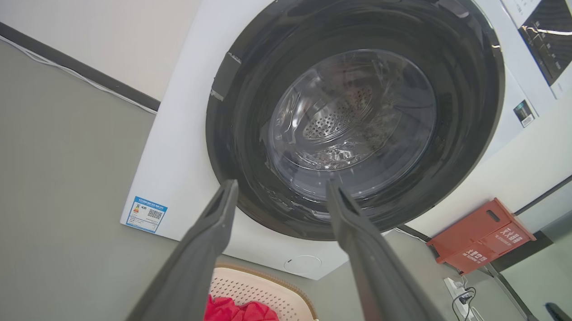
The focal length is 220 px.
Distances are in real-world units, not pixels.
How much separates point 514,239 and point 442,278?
21.79 inches

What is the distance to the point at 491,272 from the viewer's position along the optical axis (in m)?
1.589

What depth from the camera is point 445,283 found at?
1.115m

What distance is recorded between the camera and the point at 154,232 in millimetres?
486

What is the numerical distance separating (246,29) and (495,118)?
416mm

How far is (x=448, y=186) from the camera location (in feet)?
1.433

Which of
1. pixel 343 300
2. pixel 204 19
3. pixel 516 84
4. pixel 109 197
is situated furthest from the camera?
pixel 343 300

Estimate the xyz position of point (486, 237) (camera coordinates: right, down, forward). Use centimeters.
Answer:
(111.9, 43.4, 119.0)

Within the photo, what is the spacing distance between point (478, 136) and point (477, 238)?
1208 mm

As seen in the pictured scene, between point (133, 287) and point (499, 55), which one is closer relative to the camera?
point (499, 55)

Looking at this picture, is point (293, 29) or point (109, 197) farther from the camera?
point (109, 197)

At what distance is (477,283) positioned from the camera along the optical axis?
132.4 centimetres

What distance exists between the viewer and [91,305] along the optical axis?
0.368 m

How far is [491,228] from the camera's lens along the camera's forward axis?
3.923ft

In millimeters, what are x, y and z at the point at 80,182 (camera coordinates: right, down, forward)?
(-488, 52, 499)

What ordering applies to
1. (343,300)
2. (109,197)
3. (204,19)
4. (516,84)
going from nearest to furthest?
(204,19)
(516,84)
(109,197)
(343,300)

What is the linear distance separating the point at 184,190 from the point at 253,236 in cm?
20.0

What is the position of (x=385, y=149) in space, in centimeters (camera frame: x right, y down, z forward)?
(20.6, -2.3, 45.5)

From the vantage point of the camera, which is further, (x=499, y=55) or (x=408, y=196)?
(x=408, y=196)

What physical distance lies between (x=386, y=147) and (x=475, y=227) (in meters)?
1.255

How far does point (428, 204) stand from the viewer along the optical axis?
0.463m

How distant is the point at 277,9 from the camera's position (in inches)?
9.93

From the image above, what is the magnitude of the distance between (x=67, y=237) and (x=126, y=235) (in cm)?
10.3
